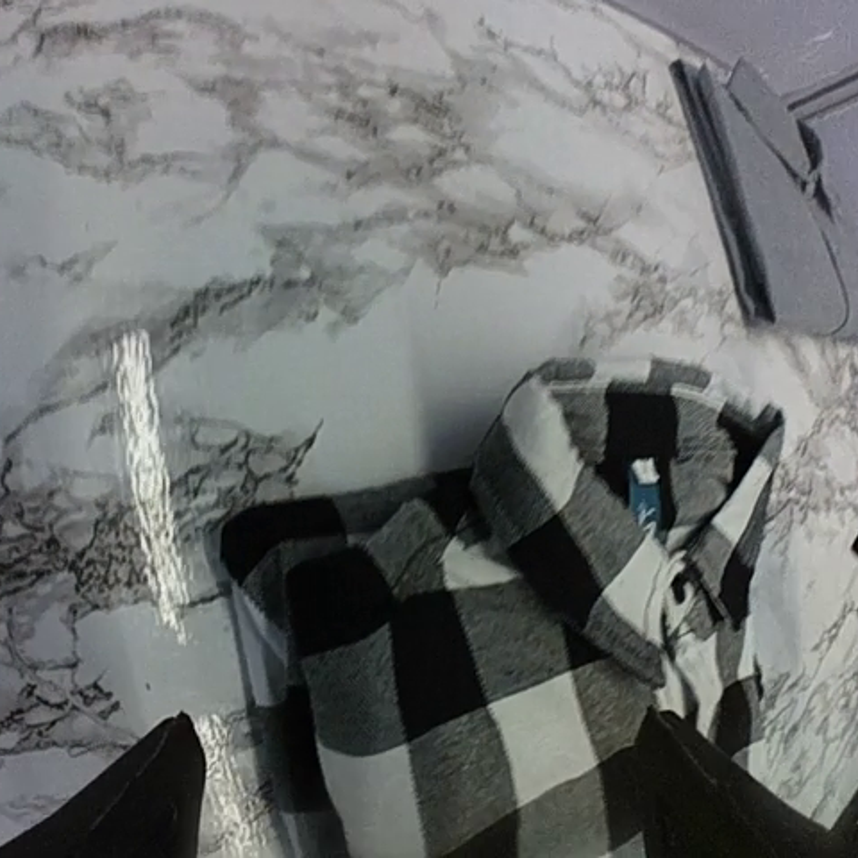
After flipping this image so top swaps with bottom, is the collar @ (x=578, y=420) on the left or right?

Right.

Should someone who says the collar @ (x=578, y=420) appears left of the gripper in the wrist camera view be corrected?

Yes.

